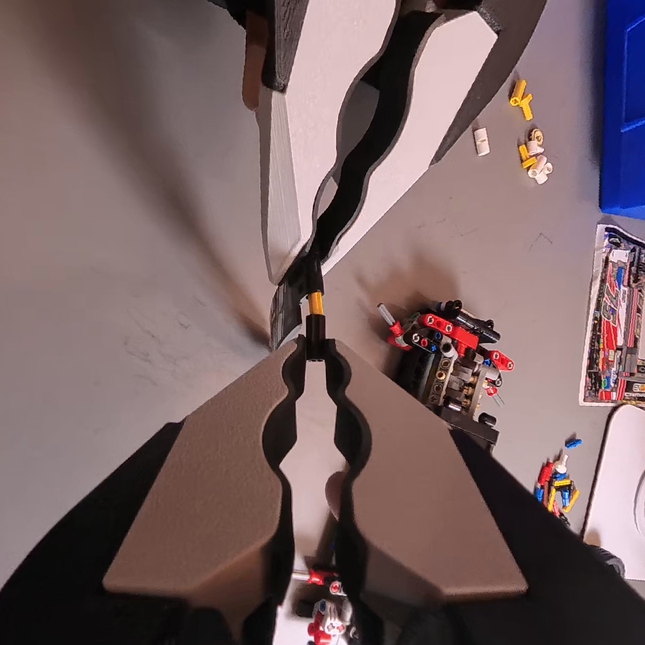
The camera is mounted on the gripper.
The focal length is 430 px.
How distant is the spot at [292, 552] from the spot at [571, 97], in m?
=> around 0.437 metres
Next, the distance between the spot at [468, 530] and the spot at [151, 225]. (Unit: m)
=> around 0.206 metres
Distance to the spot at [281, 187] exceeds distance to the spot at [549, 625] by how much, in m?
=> around 0.093 metres
